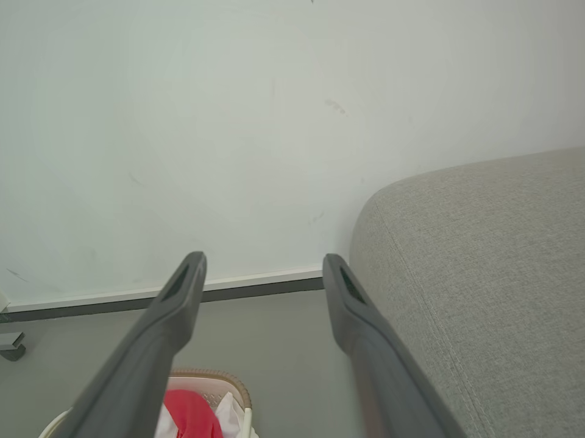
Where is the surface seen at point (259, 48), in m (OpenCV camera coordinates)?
(-0.055, -0.280, 0.502)

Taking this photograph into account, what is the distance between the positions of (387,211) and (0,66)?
722 millimetres

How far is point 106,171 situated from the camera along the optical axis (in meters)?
0.599

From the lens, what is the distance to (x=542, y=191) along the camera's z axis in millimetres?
332

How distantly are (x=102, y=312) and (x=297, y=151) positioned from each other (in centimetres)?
73.4

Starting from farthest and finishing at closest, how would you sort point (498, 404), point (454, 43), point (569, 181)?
point (454, 43) → point (569, 181) → point (498, 404)

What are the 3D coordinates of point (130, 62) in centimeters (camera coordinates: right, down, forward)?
(-28.1, -27.3, 50.5)

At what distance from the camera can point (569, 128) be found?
0.569 meters

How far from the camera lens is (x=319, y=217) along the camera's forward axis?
2.172 ft

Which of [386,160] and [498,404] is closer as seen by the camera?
[498,404]

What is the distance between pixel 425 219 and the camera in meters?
0.362

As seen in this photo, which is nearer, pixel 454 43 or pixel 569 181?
pixel 569 181

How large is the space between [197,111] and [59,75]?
257mm

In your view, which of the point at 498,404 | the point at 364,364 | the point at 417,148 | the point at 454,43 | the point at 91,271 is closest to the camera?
the point at 364,364

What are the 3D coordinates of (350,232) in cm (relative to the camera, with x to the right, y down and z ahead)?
(12.9, 3.0, 68.1)

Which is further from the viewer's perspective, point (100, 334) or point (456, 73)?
point (100, 334)

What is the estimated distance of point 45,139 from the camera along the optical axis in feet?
1.847

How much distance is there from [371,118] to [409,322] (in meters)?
0.394

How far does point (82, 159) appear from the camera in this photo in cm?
58.5

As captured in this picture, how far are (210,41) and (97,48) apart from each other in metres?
0.199

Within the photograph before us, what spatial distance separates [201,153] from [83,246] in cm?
41.3

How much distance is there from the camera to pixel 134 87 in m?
0.523

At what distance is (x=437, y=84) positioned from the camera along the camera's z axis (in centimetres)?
53.3
